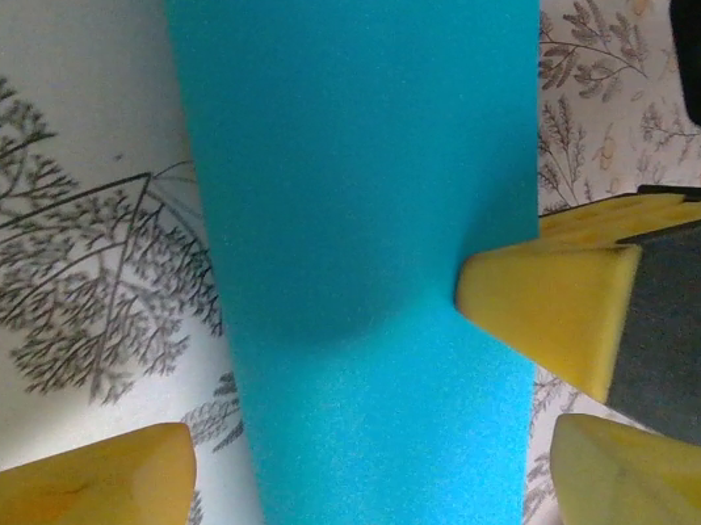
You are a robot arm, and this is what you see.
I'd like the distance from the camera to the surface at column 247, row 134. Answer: About 10 centimetres
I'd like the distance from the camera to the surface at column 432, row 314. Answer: About 12 centimetres
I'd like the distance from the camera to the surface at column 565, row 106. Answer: About 19 centimetres
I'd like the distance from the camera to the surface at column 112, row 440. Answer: About 9 centimetres
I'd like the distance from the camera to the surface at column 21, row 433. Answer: About 10 centimetres
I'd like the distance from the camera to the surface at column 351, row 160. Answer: About 10 centimetres
